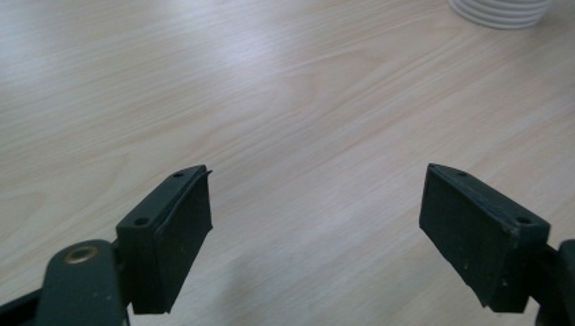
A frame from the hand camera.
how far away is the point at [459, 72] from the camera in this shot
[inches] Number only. 8.0
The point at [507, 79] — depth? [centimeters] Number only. 19.9
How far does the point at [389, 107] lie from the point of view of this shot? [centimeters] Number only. 18.7
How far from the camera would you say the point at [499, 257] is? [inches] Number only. 2.5
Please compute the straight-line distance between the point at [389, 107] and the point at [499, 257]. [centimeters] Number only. 13.6
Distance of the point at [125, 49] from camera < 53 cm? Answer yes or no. yes
